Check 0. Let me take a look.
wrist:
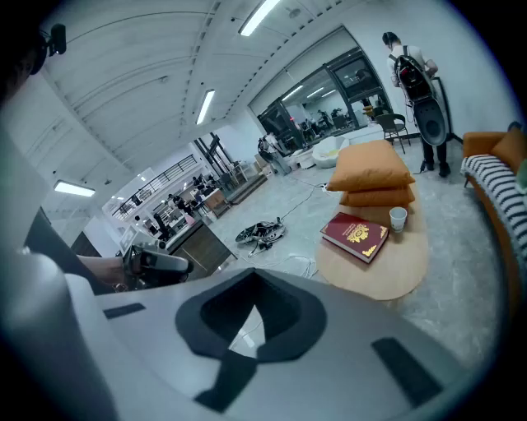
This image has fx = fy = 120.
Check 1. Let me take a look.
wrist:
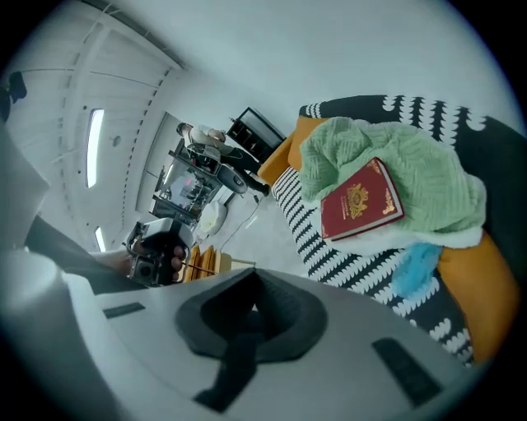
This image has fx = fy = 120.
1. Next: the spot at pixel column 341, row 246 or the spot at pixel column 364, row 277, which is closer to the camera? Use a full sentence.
Between the spot at pixel column 341, row 246 and the spot at pixel column 364, row 277, the one that comes first in depth is the spot at pixel column 364, row 277.
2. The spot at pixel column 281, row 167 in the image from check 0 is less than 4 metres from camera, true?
yep
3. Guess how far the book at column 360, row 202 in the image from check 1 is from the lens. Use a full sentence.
In camera coordinates, the book at column 360, row 202 in the image from check 1 has a depth of 0.28 metres.
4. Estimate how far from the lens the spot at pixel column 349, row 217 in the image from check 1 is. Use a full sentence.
Relative to the camera, the spot at pixel column 349, row 217 in the image from check 1 sits at a depth of 0.31 metres.
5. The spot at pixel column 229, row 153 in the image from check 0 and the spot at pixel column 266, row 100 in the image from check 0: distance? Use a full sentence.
A string stretched from the spot at pixel column 229, row 153 in the image from check 0 to the spot at pixel column 266, row 100 in the image from check 0 would measure 2.68 metres.
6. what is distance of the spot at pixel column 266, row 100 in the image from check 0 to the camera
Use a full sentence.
The depth of the spot at pixel column 266, row 100 in the image from check 0 is 2.98 metres.
